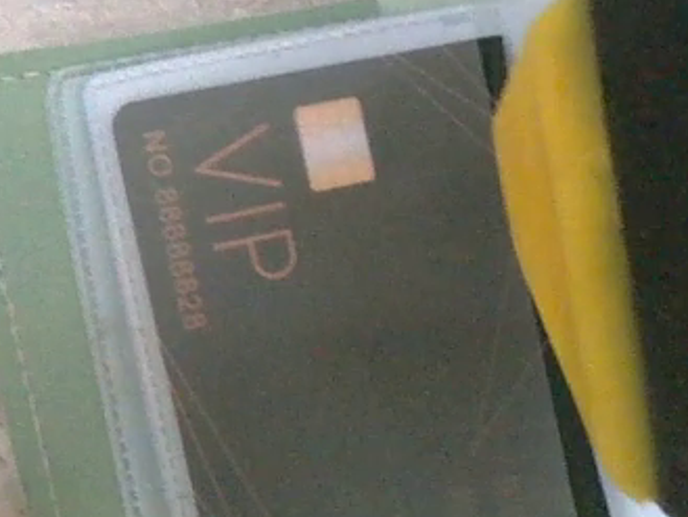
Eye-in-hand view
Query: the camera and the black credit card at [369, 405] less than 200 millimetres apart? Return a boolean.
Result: true
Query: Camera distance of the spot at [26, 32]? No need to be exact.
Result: ~112 millimetres
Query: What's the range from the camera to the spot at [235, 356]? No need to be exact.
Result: ~104 millimetres
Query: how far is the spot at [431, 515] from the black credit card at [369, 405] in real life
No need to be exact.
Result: ~17 millimetres
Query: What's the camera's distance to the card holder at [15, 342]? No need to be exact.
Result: ~111 millimetres
